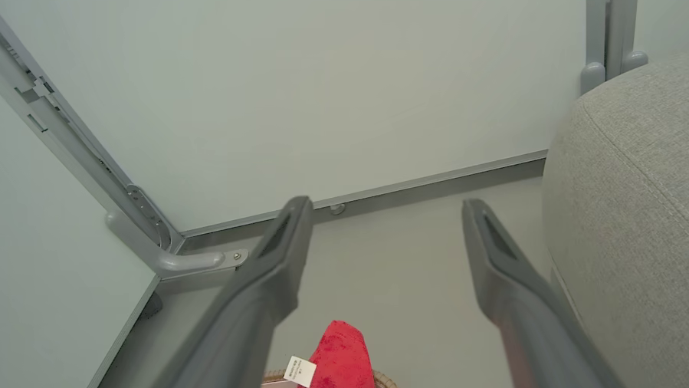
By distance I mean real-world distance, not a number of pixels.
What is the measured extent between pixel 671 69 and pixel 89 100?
3.044 ft

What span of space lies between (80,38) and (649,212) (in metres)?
0.864

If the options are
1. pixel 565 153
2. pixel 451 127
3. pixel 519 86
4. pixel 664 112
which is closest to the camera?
pixel 664 112

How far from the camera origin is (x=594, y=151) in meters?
0.339

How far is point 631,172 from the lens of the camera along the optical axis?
0.952ft

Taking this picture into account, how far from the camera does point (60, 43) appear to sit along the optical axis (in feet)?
2.249

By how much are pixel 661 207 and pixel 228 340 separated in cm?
31.7

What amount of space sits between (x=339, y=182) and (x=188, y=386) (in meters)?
0.762

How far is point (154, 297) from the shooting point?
89.3 centimetres

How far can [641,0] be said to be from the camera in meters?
0.538

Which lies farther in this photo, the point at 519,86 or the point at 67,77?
the point at 67,77

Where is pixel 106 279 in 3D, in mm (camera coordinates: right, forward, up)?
(-447, 739, -161)

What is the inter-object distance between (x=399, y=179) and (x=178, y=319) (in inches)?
22.29

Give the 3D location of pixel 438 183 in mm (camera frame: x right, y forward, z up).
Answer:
(224, 879, 24)

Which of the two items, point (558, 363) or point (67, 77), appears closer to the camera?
point (558, 363)

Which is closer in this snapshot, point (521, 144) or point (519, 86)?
point (519, 86)

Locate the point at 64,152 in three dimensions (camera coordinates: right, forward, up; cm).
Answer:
(-50.7, 70.3, 7.6)

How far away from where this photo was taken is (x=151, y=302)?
88.0cm

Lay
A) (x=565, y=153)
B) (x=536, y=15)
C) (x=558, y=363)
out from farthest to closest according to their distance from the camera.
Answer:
(x=536, y=15)
(x=565, y=153)
(x=558, y=363)

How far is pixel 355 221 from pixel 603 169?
604 millimetres

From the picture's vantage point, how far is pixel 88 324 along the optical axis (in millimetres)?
690

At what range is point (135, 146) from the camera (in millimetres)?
816

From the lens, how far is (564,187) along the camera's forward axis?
382 millimetres
